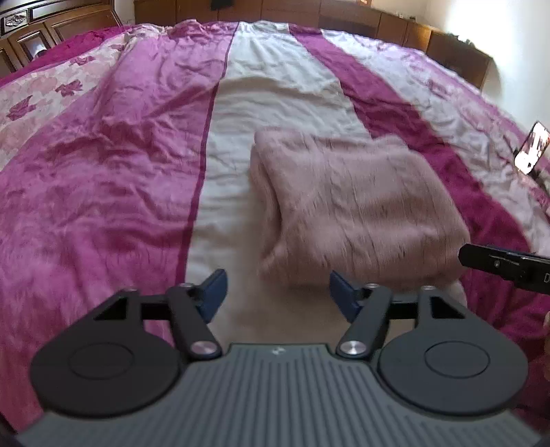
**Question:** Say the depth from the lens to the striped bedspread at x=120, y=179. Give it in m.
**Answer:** In this image, the depth of the striped bedspread at x=120, y=179 is roughly 0.286 m.

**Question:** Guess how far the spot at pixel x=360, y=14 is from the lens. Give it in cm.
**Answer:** The spot at pixel x=360, y=14 is at a depth of 181.3 cm.

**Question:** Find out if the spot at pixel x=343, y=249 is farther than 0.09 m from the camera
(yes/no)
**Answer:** yes

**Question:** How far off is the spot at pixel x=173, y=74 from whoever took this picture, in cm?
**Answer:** From the viewpoint of this photo, the spot at pixel x=173, y=74 is 55.5 cm away.

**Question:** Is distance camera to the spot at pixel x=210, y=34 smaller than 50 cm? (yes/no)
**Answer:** no

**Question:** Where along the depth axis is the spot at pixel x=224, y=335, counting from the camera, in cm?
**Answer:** Relative to the camera, the spot at pixel x=224, y=335 sits at a depth of 18.3 cm.

